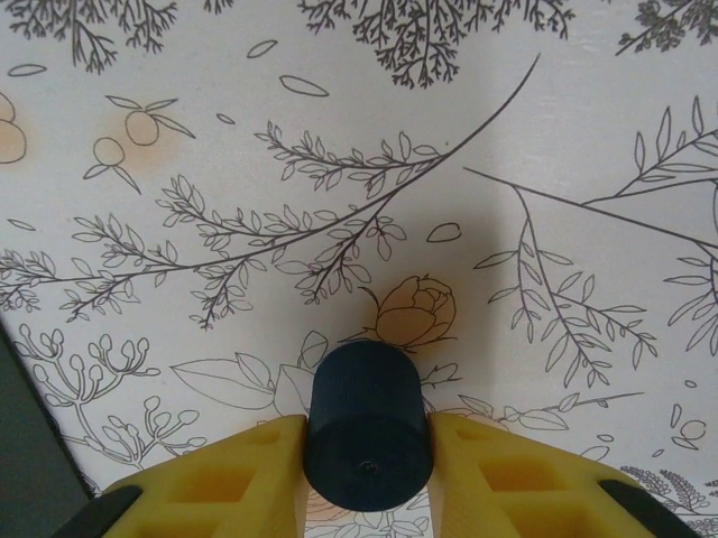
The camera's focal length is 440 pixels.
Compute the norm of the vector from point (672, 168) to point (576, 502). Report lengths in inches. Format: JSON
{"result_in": 2.5}

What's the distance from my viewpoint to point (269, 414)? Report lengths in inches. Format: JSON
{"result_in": 4.3}

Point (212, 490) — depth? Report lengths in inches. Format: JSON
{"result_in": 2.8}

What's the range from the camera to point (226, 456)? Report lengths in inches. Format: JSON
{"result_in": 2.8}

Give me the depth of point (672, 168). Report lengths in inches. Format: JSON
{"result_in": 3.2}

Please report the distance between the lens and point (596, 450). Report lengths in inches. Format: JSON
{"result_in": 4.2}

